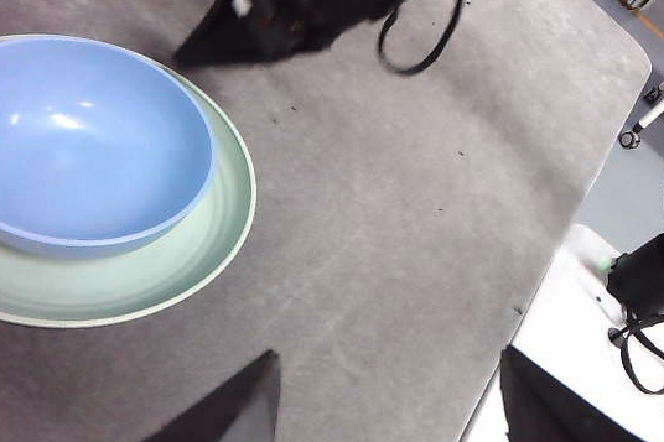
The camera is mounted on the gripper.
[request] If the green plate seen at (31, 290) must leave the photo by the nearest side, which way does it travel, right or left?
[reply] Left.
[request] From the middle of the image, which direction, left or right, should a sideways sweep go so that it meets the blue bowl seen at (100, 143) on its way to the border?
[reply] Left.
